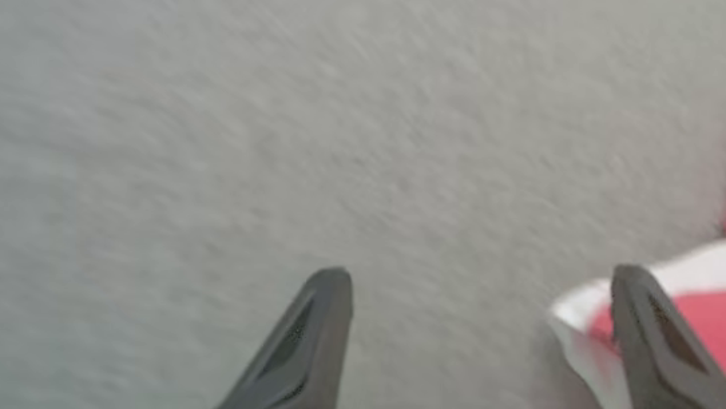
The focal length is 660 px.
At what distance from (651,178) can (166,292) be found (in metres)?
0.14

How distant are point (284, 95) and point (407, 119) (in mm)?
32

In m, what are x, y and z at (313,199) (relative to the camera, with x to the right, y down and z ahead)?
(-0.010, -0.001, 0.149)

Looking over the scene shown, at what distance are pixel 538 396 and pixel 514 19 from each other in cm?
14.6

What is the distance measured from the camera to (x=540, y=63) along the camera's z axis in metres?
0.21

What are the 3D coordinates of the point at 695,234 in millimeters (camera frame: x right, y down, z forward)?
(98, 9, 181)

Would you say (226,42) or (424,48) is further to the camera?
(424,48)

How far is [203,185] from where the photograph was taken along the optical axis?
143mm

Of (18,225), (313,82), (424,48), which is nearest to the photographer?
(18,225)

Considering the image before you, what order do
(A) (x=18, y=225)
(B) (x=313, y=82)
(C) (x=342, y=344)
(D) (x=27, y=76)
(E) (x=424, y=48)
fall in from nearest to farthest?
1. (C) (x=342, y=344)
2. (A) (x=18, y=225)
3. (D) (x=27, y=76)
4. (B) (x=313, y=82)
5. (E) (x=424, y=48)

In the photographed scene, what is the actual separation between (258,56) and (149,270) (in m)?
0.07

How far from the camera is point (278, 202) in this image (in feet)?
0.48

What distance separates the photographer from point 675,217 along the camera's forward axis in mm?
183

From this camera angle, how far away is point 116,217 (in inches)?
5.22

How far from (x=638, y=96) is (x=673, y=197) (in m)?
0.05

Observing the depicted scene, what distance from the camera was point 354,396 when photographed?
12.3 cm

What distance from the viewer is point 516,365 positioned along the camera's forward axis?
0.448ft

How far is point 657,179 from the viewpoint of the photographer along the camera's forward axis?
0.628ft

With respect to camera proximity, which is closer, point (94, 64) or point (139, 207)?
point (139, 207)

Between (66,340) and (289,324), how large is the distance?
0.05m

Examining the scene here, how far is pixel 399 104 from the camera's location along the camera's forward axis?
177 millimetres

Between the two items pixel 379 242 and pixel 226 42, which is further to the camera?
pixel 226 42

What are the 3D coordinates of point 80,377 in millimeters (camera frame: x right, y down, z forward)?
(-45, 28, 113)
